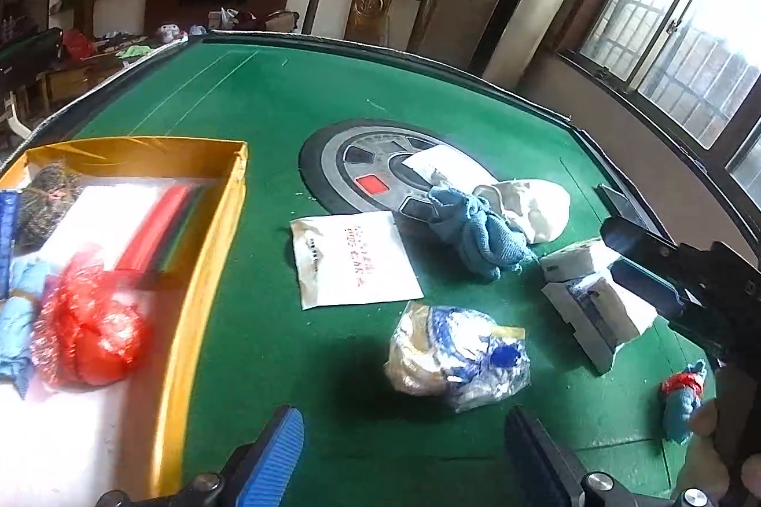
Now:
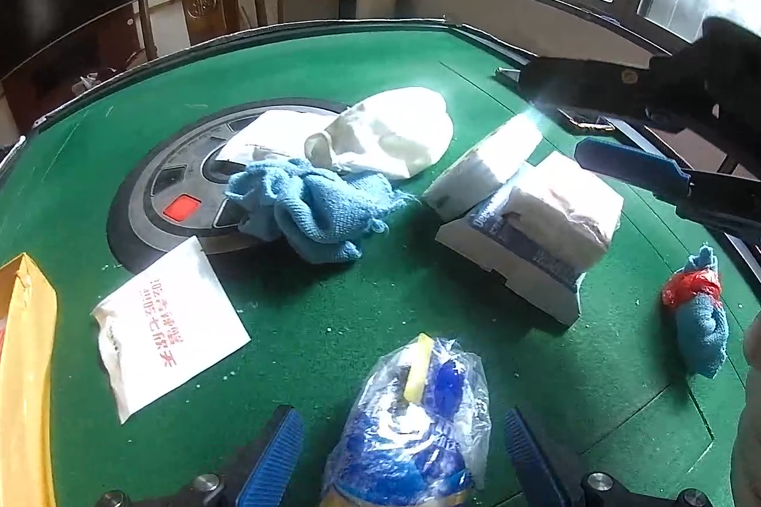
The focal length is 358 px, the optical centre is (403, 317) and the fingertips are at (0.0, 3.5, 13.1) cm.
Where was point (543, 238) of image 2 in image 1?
[607, 315]
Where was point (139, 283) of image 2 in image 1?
[342, 222]
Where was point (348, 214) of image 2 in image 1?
[512, 251]
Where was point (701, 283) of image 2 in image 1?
[690, 381]
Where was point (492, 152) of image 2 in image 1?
[597, 252]
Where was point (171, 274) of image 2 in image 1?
[370, 228]
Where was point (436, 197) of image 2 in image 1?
[550, 264]
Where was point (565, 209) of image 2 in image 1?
[626, 302]
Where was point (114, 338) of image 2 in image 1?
[315, 248]
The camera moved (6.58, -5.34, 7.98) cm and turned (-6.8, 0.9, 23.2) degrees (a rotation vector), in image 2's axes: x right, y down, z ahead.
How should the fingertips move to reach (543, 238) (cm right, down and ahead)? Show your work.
In image 1: (607, 315)
Lens distortion: too large to triangulate
Depth: about 16.0 cm
Right of the camera: about 6.7 cm
Down from the camera: about -3.8 cm
From the fingertips = (right, down, depth) - fingertips = (6.7, -3.8, 16.0) - (0.0, 3.5, 13.1) = (6.7, -7.3, 2.9) cm
Between the fingers? no
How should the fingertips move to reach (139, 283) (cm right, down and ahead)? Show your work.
In image 1: (342, 222)
Lens distortion: too large to triangulate
Depth: about 15.1 cm
Right of the camera: about -14.0 cm
Down from the camera: about -1.8 cm
From the fingertips = (right, down, depth) - fingertips = (-14.0, -1.8, 15.1) - (0.0, 3.5, 13.1) = (-14.0, -5.3, 2.0) cm
Between the fingers? no
